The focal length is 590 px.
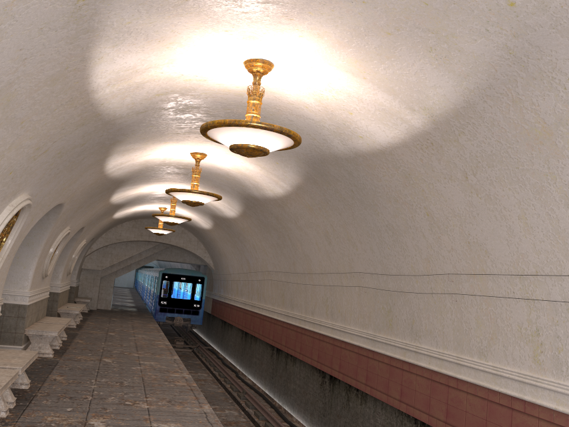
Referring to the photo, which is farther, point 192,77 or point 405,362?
point 405,362

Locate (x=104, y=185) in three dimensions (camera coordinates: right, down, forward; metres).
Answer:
(-3.58, -0.56, 11.74)

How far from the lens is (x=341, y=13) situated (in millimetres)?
4668

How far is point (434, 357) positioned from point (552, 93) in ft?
13.5

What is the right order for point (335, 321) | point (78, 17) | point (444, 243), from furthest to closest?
point (335, 321) > point (444, 243) > point (78, 17)

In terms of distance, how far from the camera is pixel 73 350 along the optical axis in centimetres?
1263

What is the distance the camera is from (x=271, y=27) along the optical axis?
5.07 m

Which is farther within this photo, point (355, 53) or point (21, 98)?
point (355, 53)

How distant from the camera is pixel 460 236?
21.6 feet

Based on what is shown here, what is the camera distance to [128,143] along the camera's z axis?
886cm

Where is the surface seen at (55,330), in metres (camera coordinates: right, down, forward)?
(-4.52, 2.30, 11.60)

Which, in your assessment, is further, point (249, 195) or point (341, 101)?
point (249, 195)

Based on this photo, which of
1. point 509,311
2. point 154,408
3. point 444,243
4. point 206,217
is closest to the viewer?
point 509,311

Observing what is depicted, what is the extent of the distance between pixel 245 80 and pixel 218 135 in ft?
3.52

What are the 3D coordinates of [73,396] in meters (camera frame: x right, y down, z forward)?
(-2.96, 2.56, 8.24)

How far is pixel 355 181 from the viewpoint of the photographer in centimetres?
812

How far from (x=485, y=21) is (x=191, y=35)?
2.41 meters

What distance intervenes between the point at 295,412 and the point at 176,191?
5905mm

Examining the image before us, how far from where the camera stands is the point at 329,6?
4.58m

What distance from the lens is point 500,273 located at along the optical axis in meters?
6.09

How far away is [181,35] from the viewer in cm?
507

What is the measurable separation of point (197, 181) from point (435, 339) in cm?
507

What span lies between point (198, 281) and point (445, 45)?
22922mm
